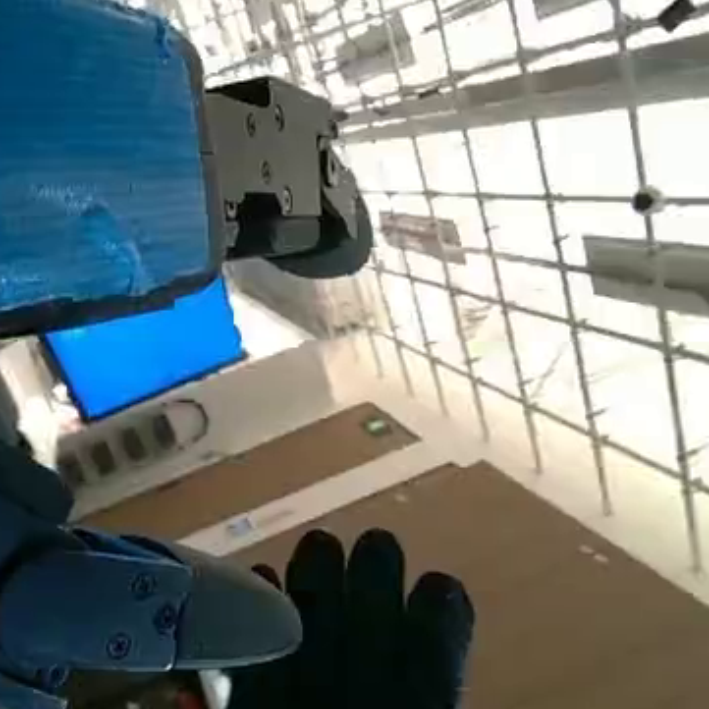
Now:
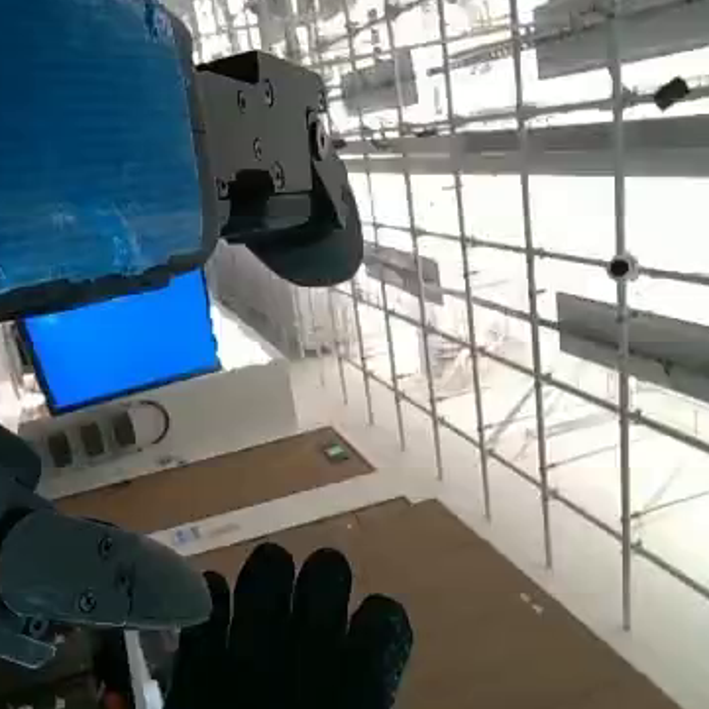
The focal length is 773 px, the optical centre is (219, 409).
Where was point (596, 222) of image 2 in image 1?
[613, 159]
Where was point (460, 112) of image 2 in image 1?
[460, 67]
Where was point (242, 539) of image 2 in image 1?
[296, 523]
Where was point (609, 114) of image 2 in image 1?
[614, 46]
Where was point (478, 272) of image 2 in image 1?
[498, 226]
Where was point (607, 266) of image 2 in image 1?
[631, 201]
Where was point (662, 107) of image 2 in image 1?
[668, 29]
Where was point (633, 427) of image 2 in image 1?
[678, 362]
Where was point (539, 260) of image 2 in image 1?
[559, 205]
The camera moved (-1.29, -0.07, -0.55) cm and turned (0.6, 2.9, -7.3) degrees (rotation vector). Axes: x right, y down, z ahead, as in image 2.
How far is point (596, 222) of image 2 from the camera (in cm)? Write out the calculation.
In image 1: (613, 159)
Lens distortion: small
With the camera's turn undone = (613, 159) rotated by (-0.6, -2.9, 7.3) degrees = (591, 222)
Shift in x = 591 - 596 = -5 px, too small to triangulate
Depth ≈ 281.6 cm
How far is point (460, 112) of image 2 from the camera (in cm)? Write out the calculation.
In image 1: (460, 67)
Lens distortion: small
With the camera's turn undone = (460, 67) rotated by (-0.6, -2.9, 7.3) degrees = (457, 112)
Shift in x = 457 - 460 = -3 px, too small to triangulate
Depth ≈ 342.7 cm
